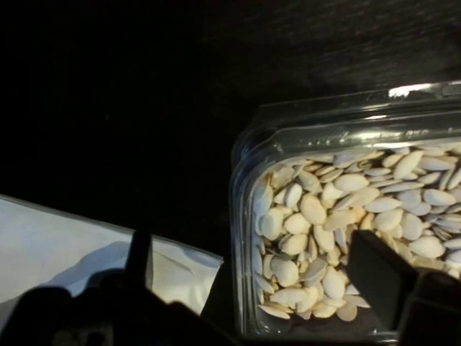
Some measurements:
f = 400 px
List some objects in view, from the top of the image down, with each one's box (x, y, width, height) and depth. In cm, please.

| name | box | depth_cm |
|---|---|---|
| pumpkin seed | [393, 150, 30, 29] | 20.4 |
| pumpkin seed | [418, 157, 35, 15] | 20.7 |
| pumpkin seed | [297, 171, 25, 23] | 21.2 |
| pumpkin seed | [334, 174, 35, 18] | 21.5 |
| pumpkin seed | [423, 189, 33, 17] | 21.7 |
| pumpkin seed | [300, 193, 27, 32] | 22.3 |
| pumpkin seed | [364, 197, 38, 16] | 22.8 |
| pumpkin seed | [373, 208, 31, 23] | 23.1 |
| pumpkin seed | [323, 210, 32, 21] | 22.9 |
| pumpkin seed | [283, 213, 28, 21] | 22.5 |
| pumpkin seed | [322, 267, 23, 33] | 24.0 |

